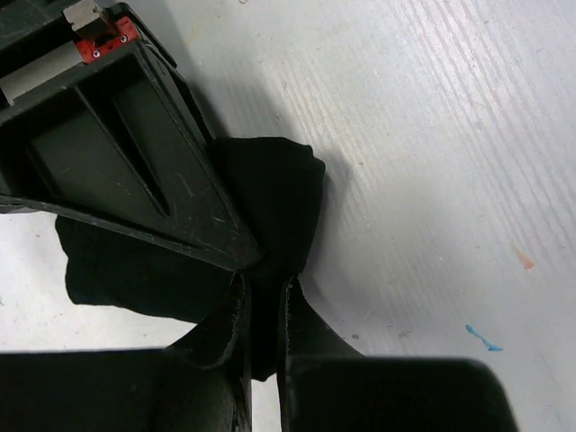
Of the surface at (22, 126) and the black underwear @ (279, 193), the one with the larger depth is the black underwear @ (279, 193).
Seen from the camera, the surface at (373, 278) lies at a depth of 155 millimetres.
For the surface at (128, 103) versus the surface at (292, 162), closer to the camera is the surface at (128, 103).
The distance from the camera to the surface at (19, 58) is 107 millimetres.
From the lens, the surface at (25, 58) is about 107 millimetres away.
